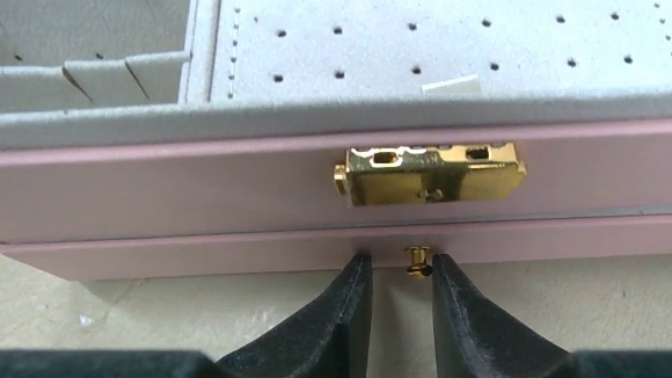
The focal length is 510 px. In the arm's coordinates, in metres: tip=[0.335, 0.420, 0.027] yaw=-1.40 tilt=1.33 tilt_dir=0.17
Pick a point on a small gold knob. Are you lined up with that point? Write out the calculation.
Small gold knob: pixel (418, 269)
Spot straight below the gripper: (400, 264)
Gap right in the picture: about 0.006 m
Gap up in the picture: about -0.003 m
Picture right, in the arm's axes = (cos(yaw), sin(yaw)) = (cos(-1.40), sin(-1.40)) = (0.170, -0.985)
Picture up, in the arm's axes = (-sin(yaw), cos(yaw)) = (0.985, 0.170)
Move = gap right * picture right + gap up * picture up = 0.006 * (0.170, -0.985) + (-0.003) * (0.985, 0.170) = (-0.002, -0.006) m
Goal = tip + move = (0.335, 0.420) + (-0.002, -0.006) = (0.333, 0.414) m
Distance to move = sqrt((-0.002)^2 + (-0.006)^2) = 0.006 m
Lined up (within 0.02 m)? 0.006 < 0.02, so yes
